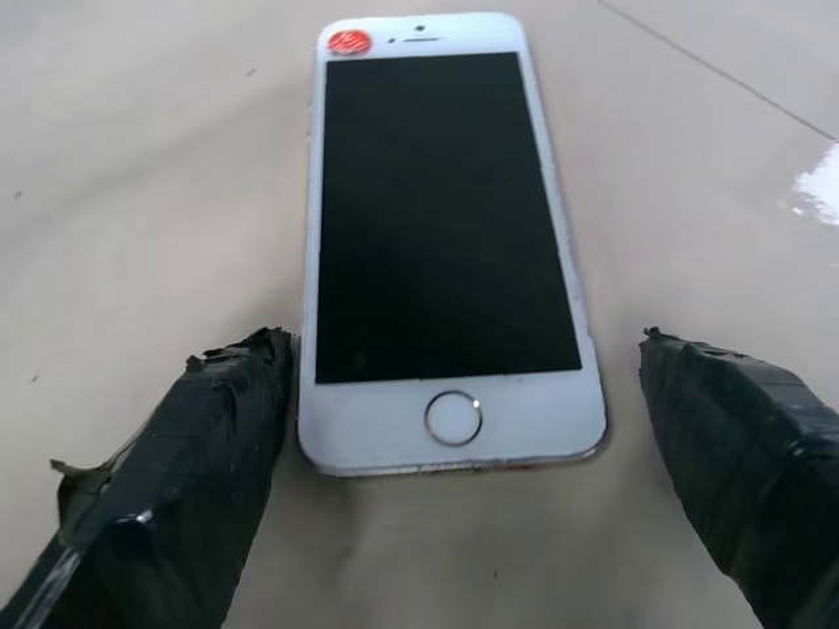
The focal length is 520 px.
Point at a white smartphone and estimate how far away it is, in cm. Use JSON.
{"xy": [447, 354], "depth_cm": 9.7}
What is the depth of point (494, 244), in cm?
10.8
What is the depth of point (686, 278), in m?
0.112
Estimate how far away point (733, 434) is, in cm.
6.7
